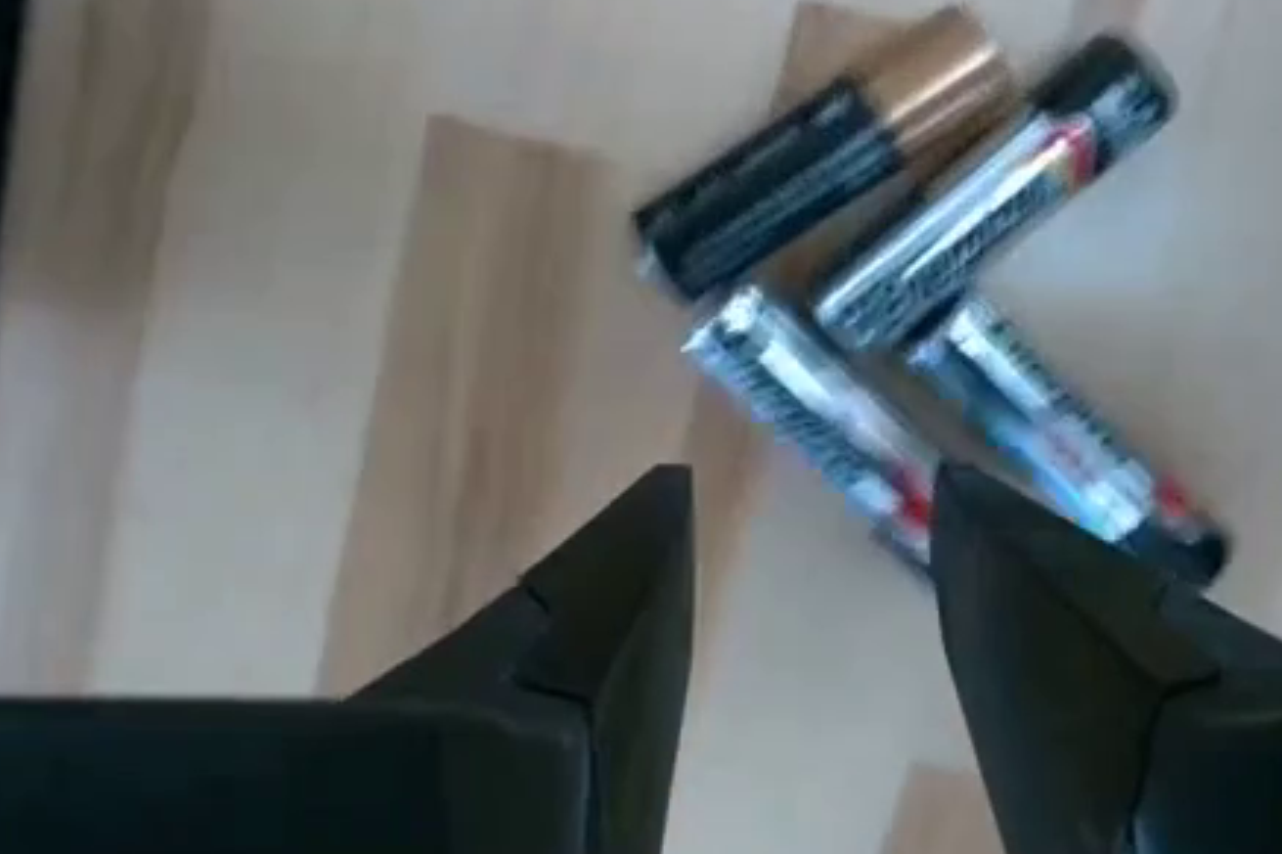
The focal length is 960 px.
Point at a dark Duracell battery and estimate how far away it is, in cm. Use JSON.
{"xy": [928, 89], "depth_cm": 11.7}
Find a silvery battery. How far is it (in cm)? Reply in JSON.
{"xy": [752, 344], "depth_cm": 11.5}
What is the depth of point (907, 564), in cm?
12.7
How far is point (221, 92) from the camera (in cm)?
12.5
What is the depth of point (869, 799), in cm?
13.9
